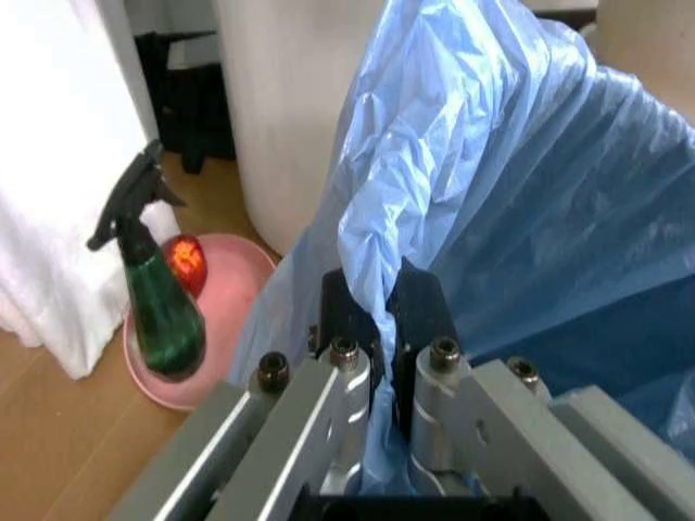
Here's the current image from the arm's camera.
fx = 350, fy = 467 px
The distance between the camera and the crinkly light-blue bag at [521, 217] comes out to 19.9 cm.
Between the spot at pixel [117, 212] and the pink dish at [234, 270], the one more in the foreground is the spot at pixel [117, 212].
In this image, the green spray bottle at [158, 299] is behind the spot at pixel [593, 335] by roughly 17.6 cm.
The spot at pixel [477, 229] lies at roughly 20.1 cm from the camera.
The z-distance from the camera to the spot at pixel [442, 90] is 11.9 cm.
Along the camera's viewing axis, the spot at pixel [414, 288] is 11.3 cm out.
